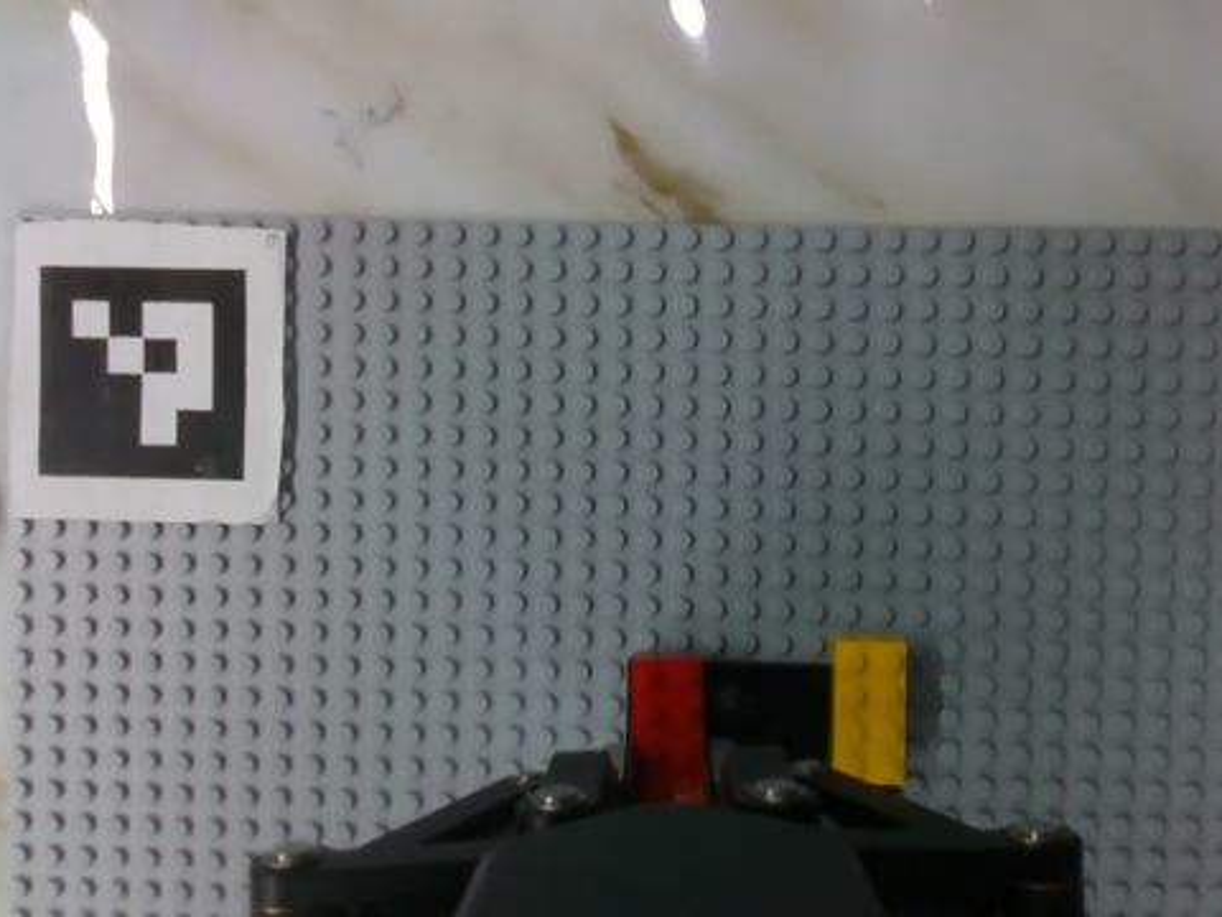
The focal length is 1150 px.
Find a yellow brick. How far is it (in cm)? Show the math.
Position in the image: (869, 658)
Edges: (832, 709), (903, 711)
Span in the image = √((903 - 832)² + (711 - 709)²) = 71 px
True span ≈ 1.6 cm
Distance from the camera = focal length × true span / span in the image = 1150 × 1.6 / 71 = 25.9 cm
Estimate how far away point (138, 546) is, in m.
0.279
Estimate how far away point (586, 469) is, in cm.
27.3
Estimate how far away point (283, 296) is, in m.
0.274
